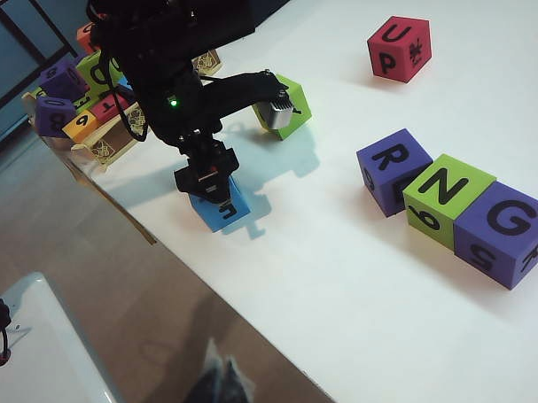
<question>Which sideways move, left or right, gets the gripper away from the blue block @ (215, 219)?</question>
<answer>right</answer>
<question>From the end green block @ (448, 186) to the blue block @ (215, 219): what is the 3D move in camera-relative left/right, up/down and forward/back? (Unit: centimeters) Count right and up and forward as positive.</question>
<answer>[-20.0, -2.9, 12.1]</answer>
